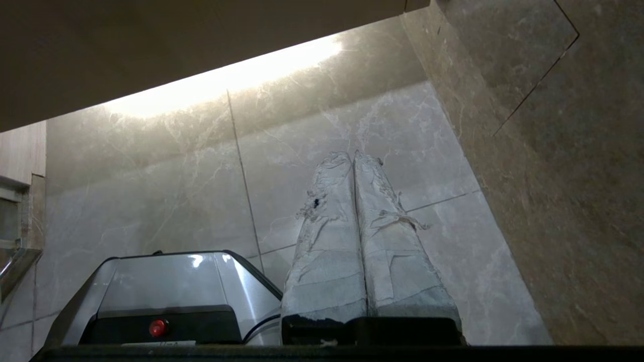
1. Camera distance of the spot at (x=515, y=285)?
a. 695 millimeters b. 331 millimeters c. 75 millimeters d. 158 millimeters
a
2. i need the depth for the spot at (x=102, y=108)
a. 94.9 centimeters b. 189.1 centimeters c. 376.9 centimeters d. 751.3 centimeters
a
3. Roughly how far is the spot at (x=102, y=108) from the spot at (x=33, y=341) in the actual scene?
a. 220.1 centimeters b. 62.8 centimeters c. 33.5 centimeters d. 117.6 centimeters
b
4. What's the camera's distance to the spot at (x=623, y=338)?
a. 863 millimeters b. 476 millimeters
b
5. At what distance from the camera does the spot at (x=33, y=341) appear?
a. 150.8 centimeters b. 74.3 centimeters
b
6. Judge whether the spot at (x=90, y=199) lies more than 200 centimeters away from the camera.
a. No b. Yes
a
